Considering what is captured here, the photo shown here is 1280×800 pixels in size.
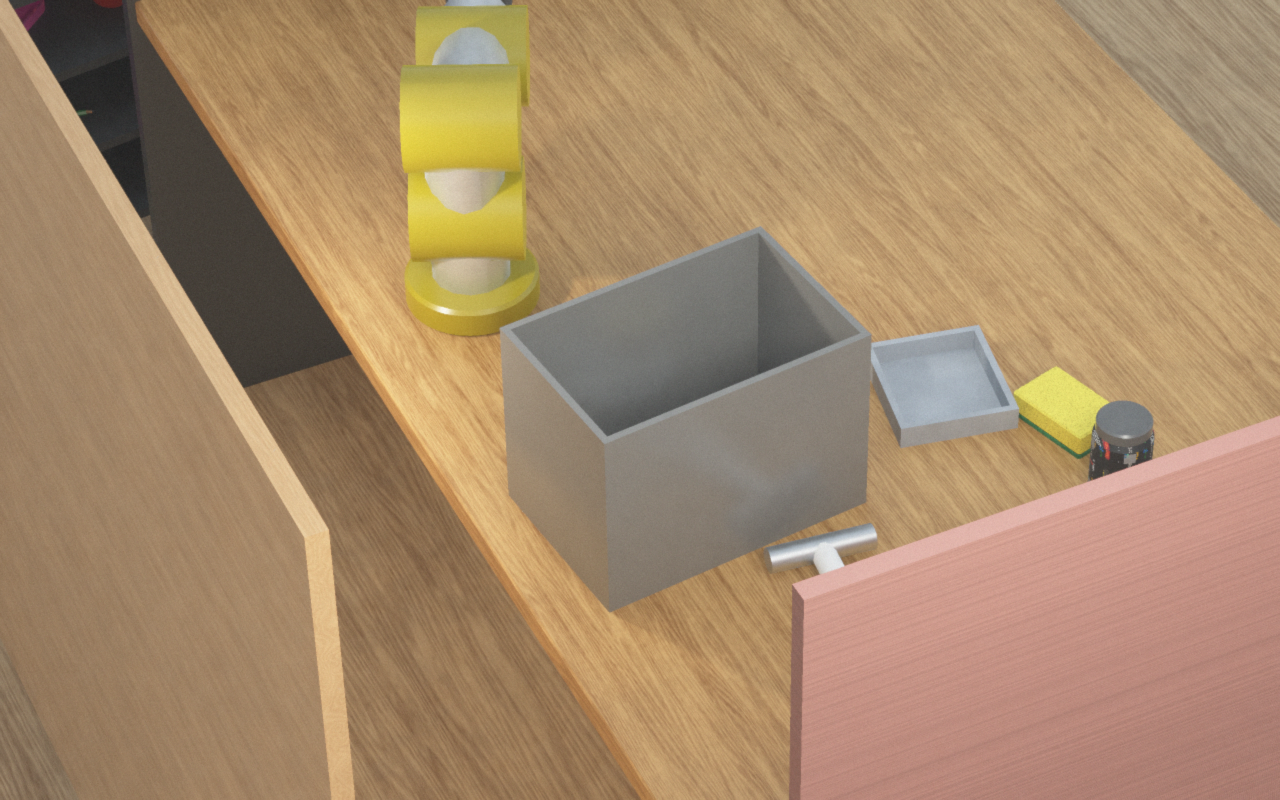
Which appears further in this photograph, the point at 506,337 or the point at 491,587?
the point at 491,587

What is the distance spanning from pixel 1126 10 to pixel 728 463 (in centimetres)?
209.2

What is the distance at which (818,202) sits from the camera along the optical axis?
13.361 ft

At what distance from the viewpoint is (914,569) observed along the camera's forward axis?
2879 millimetres

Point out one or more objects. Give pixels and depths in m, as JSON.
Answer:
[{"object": "sponge", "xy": [1060, 410], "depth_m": 3.756}]

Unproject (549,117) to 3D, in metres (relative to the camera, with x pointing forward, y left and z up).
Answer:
(4.199, 0.103, 0.322)

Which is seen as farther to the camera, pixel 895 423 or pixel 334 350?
pixel 334 350

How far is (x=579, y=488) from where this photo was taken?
11.614 ft

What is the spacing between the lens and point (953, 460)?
12.294 ft

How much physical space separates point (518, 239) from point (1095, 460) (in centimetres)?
65.3

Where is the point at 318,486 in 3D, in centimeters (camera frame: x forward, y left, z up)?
(468.2, 40.9, -11.0)

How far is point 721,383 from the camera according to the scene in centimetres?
378.1

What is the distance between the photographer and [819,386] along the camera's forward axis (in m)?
3.56

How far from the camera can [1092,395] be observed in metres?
3.77

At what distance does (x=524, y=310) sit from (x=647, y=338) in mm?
269

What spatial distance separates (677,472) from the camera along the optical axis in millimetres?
3522

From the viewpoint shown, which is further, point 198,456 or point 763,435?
point 763,435

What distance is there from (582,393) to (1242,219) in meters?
0.82
